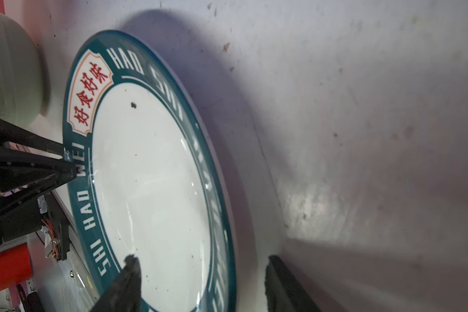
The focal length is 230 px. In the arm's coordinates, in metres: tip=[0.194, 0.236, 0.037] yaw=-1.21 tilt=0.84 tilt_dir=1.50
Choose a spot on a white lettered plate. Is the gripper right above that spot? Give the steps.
White lettered plate: pixel (146, 191)
Spot straight below the gripper: (214, 259)
Error right in the picture: about -0.069 m
Error up in the picture: about 0.007 m
Picture right, in the arm's axes = (cos(yaw), sin(yaw)) = (cos(-1.21), sin(-1.21)) = (0.353, -0.936)
Picture up, in the arm's axes = (-sin(yaw), cos(yaw)) = (0.936, 0.353)
Move = error right * picture right + error up * picture up = -0.069 * (0.353, -0.936) + 0.007 * (0.936, 0.353) = (-0.018, 0.067) m
Target = tip + move = (0.194, 0.236) + (-0.018, 0.067) = (0.176, 0.303) m
Length of the move = sqrt((-0.018)^2 + 0.067^2) = 0.069 m
Lined up (within 0.02 m)? 0.069 >= 0.02, so no
